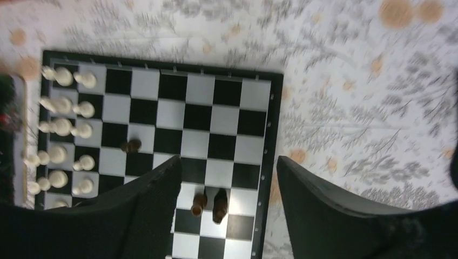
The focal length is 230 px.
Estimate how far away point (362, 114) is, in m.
0.29
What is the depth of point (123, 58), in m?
0.27
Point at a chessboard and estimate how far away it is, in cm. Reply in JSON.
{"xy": [199, 110], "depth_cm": 27.2}
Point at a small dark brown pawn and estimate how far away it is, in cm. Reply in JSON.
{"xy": [130, 147], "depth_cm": 26.9}
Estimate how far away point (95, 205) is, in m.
0.07
